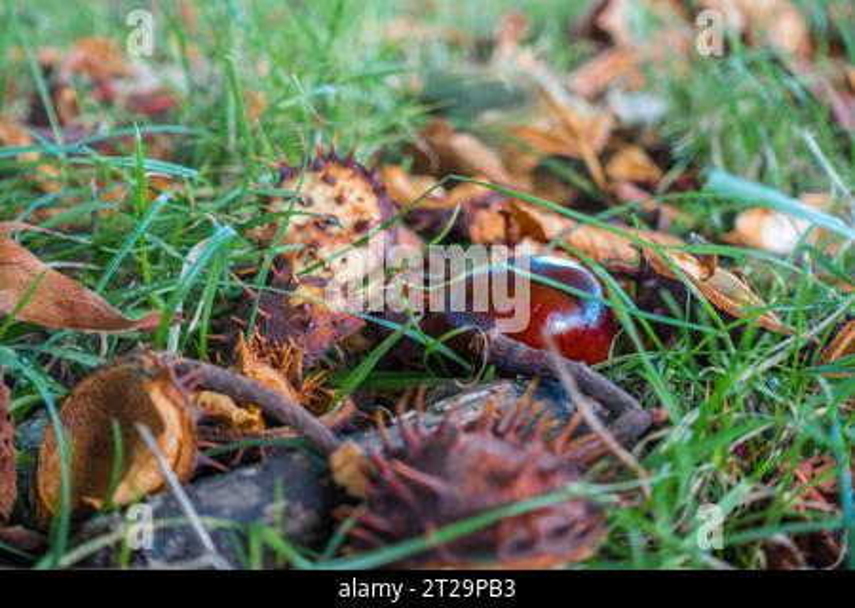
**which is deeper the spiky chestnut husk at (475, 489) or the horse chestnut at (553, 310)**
I'd go with the horse chestnut.

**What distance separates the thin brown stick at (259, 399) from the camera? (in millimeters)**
The camera is 305 mm from the thin brown stick at (259, 399).

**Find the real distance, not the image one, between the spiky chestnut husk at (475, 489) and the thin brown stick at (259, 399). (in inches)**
Around 2.1 in, point to point.

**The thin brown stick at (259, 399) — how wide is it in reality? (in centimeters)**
Probably around 0.4 cm.

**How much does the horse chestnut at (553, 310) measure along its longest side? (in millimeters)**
Roughly 37 mm at its longest.

